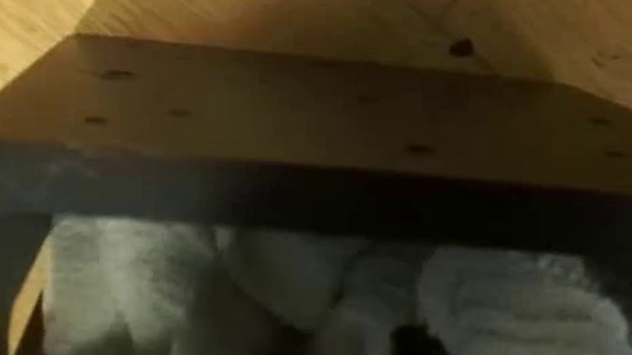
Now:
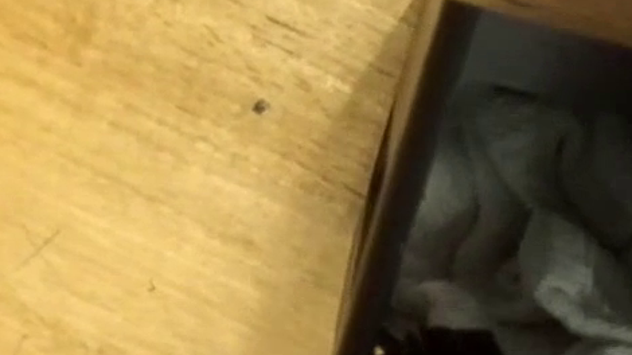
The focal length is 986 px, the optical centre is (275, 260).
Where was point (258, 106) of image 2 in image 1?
out of view
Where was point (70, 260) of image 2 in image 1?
out of view
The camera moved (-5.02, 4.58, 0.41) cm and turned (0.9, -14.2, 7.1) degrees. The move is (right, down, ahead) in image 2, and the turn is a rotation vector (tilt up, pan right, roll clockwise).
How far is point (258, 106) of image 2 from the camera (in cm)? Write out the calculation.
Same point in image 1: out of view, so can't triangulate
Depth ~ 28.4 cm
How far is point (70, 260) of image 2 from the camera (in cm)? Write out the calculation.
Same point in image 1: out of view, so can't triangulate
Depth ~ 30.6 cm
